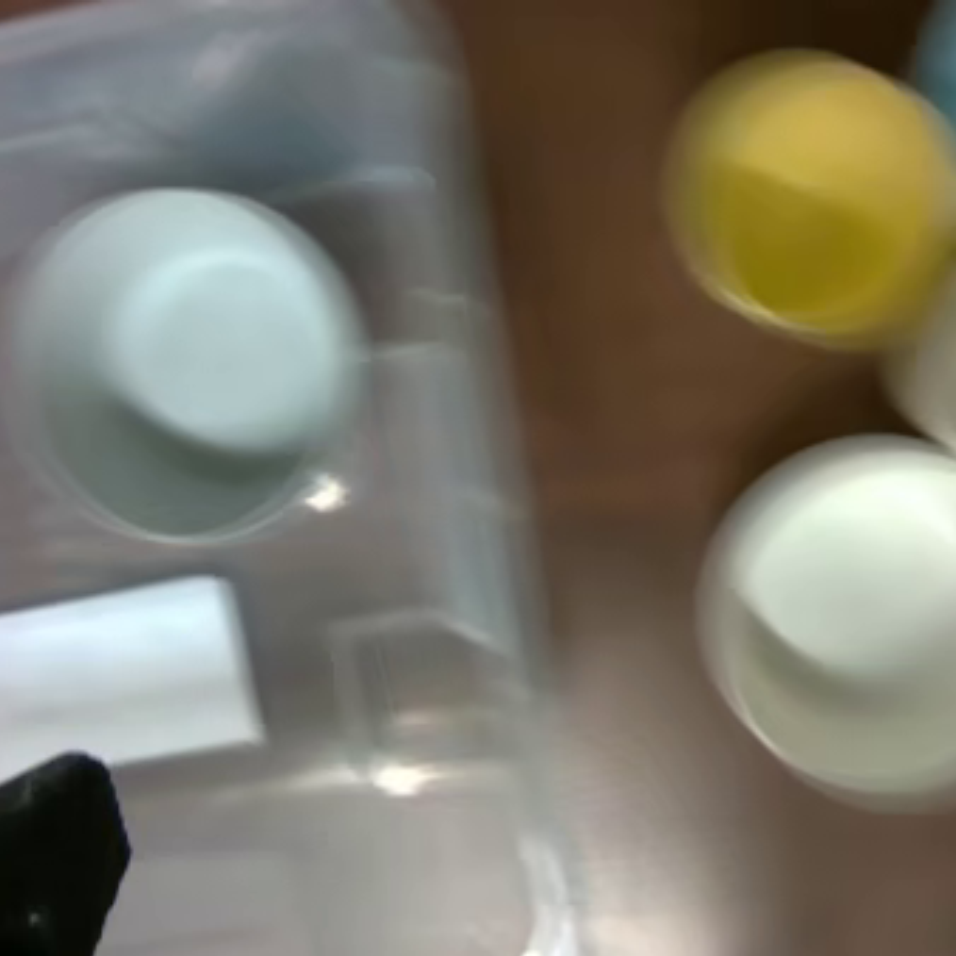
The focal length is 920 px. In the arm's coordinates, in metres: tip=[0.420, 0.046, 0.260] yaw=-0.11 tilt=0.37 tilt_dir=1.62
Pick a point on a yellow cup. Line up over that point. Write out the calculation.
Yellow cup: at (821, 196)
Spot straight below the gripper: (591, 548)
Error right in the image ≈ 0.071 m
Error up in the image ≈ 0.116 m
Image right, in the arm's axes = (cos(yaw), sin(yaw)) = (cos(-0.11), sin(-0.11)) = (0.994, -0.110)
Image up, in the arm's axes = (-sin(yaw), cos(yaw)) = (0.110, 0.994)
Move = error right * image right + error up * image up = 0.071 * (0.994, -0.110) + 0.116 * (0.110, 0.994) = (0.083, 0.107) m
Target = tip + move = (0.420, 0.046) + (0.083, 0.107) = (0.503, 0.153) m
Length of the move = sqrt(0.083^2 + 0.107^2) = 0.135 m
Lined up before moving (within 0.02 m)? 0.135 >= 0.02, so no
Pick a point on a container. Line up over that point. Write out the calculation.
Container: at (349, 889)
Spot straight below the gripper: (591, 548)
Error right in the image ≈ -0.100 m
Error up in the image ≈ -0.147 m
Image right, in the arm's axes = (cos(yaw), sin(yaw)) = (cos(-0.11), sin(-0.11)) = (0.994, -0.110)
Image up, in the arm's axes = (-sin(yaw), cos(yaw)) = (0.110, 0.994)
Move = error right * image right + error up * image up = -0.100 * (0.994, -0.110) + (-0.147) * (0.110, 0.994) = (-0.116, -0.135) m
Target = tip + move = (0.420, 0.046) + (-0.116, -0.135) = (0.304, -0.089) m
Length of the move = sqrt((-0.116)^2 + (-0.135)^2) = 0.178 m
Lined up before moving (within 0.02 m)? 0.178 >= 0.02, so no
